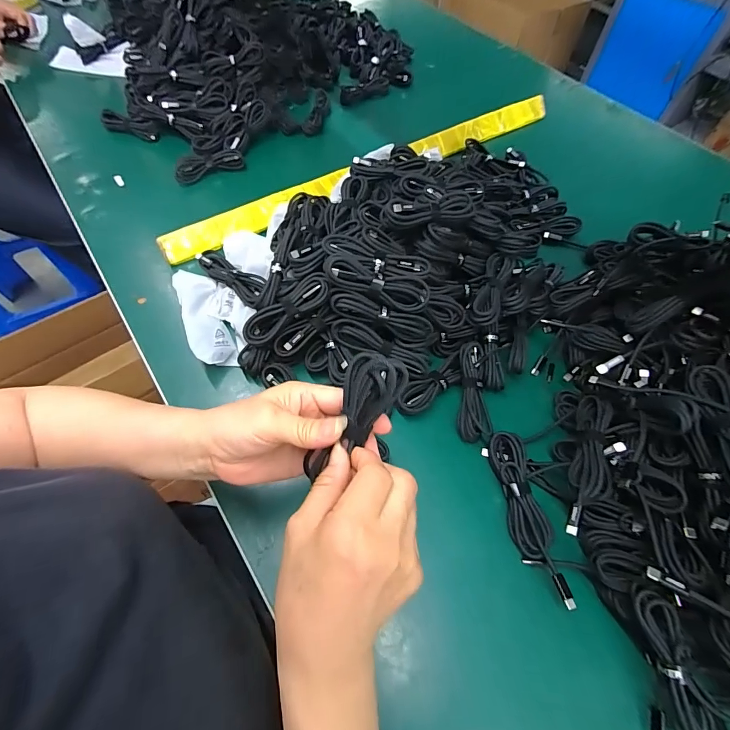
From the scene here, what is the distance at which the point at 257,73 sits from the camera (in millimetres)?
686

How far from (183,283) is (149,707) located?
0.419 meters

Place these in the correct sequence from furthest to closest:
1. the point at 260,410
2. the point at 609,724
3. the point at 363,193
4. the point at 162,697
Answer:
the point at 363,193, the point at 609,724, the point at 260,410, the point at 162,697

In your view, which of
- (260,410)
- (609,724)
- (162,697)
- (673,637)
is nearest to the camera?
(162,697)

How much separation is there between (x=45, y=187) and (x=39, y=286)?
2.838ft

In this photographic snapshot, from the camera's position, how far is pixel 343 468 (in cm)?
23.9

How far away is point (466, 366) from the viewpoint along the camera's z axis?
42.4cm

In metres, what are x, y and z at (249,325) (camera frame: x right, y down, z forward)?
(-0.126, -0.043, 0.413)

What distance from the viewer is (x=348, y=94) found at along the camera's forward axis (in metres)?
0.767

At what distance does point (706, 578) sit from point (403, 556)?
27.3 centimetres

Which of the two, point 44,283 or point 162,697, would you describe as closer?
point 162,697

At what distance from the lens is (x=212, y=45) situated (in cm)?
69.1

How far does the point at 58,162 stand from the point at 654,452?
93.6 cm

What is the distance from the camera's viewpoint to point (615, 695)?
12.67 inches

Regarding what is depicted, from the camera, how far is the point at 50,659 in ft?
0.560

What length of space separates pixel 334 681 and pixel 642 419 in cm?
33.5

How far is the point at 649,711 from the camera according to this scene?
300 millimetres

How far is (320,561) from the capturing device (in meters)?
0.188

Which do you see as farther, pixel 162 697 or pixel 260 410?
pixel 260 410

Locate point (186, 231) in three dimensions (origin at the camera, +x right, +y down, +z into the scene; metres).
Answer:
(-0.247, -0.185, 0.524)

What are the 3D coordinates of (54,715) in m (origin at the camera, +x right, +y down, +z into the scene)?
(-0.129, 0.145, 0.157)

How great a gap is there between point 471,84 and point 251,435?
90.3cm

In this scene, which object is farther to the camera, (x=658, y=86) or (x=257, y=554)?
(x=658, y=86)
